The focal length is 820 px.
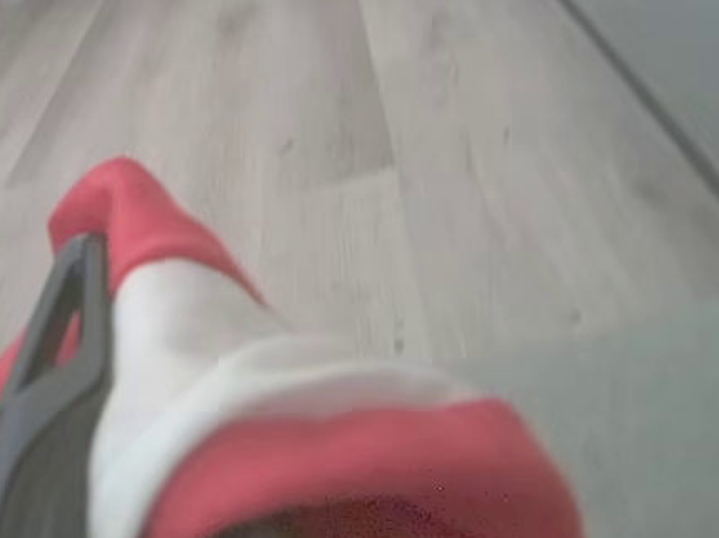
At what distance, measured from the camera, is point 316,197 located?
44.62 inches

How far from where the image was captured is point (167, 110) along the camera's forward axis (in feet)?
4.96

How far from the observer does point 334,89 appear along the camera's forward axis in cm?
136.9

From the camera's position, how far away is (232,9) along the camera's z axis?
1.84 meters

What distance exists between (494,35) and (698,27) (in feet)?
2.13

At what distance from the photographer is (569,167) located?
40.76 inches

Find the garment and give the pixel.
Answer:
[381, 490]

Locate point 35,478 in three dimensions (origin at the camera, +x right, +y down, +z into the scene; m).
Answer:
(-0.027, 0.018, 0.067)

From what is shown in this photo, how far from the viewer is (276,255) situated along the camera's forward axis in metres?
1.05

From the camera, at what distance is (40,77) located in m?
1.93

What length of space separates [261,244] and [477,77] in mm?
421

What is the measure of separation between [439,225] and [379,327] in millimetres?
171

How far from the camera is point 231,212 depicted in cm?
116.9

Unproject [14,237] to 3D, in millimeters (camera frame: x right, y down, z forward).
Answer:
(-571, -48, 1299)

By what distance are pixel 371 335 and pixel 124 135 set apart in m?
0.80
